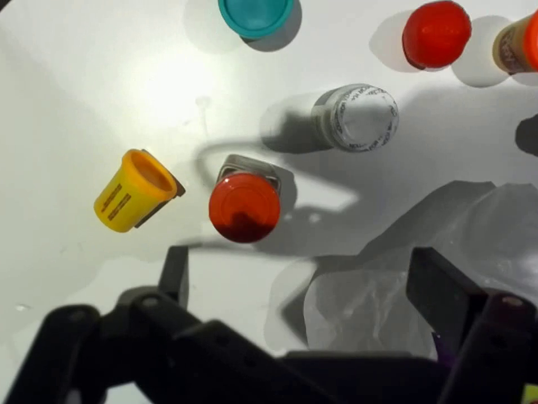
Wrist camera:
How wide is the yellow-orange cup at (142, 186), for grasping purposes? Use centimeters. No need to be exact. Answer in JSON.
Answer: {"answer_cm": 4}
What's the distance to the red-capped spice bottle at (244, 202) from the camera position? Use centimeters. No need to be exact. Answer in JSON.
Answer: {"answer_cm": 25}
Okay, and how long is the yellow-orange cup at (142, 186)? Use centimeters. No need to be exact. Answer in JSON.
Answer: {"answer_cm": 7}
